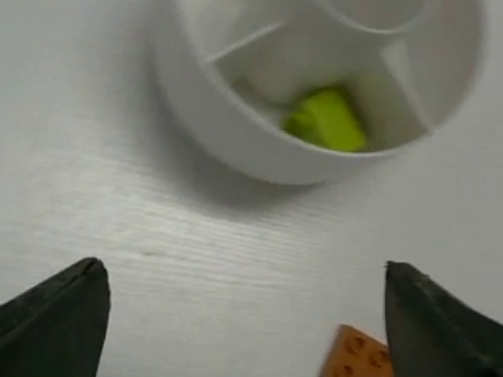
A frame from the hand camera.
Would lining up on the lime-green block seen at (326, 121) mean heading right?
Yes.

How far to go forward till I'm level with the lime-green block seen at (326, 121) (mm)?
134 mm.

